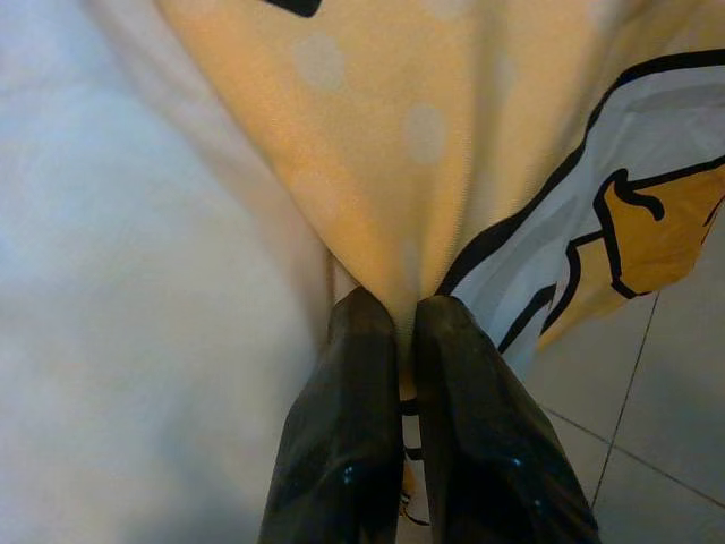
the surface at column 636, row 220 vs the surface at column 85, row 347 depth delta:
14.7 cm.
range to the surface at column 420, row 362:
8.4 cm.
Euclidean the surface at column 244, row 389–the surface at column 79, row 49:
7.4 cm.
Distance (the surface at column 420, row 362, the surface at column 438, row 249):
2.3 cm.
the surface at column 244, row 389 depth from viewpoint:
8.6 cm.
